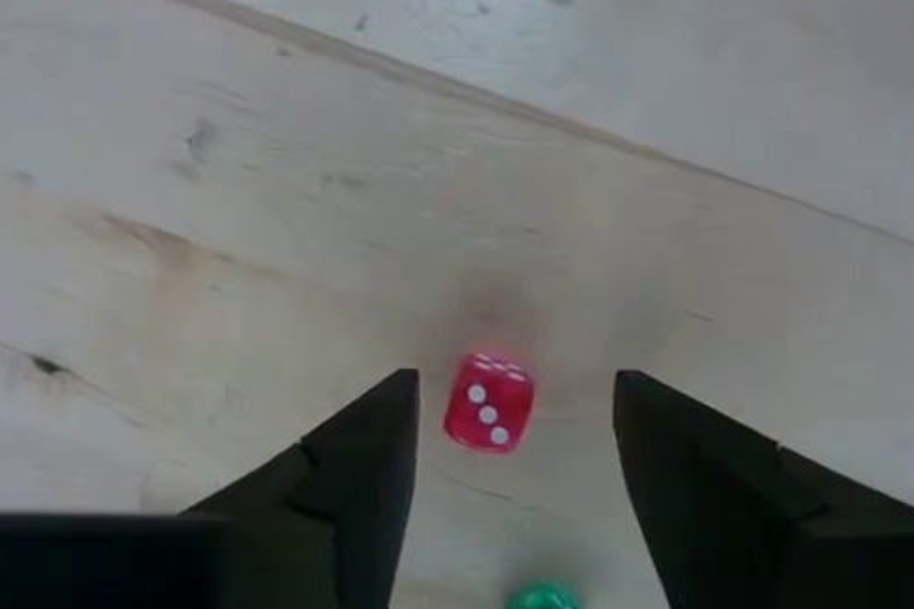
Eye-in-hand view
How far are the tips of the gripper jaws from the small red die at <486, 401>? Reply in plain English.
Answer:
The small red die at <486, 401> is 0.009m away.
